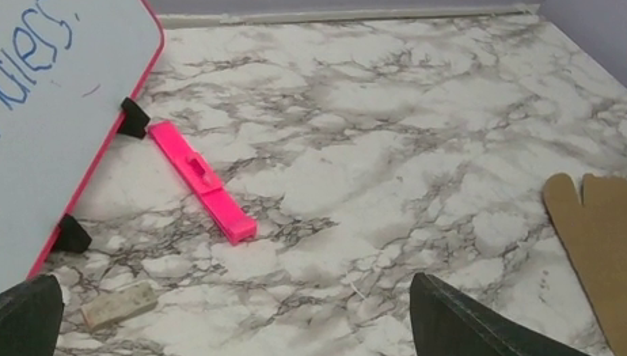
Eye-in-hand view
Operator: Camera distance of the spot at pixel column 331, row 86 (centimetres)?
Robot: 70.6 centimetres.
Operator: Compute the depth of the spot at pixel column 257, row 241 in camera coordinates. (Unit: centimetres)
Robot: 51.2 centimetres.
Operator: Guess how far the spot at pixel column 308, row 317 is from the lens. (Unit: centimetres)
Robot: 47.2 centimetres.
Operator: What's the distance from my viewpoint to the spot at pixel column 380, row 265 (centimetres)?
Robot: 53.0 centimetres.
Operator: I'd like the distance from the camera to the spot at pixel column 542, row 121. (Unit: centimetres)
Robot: 77.0 centimetres.
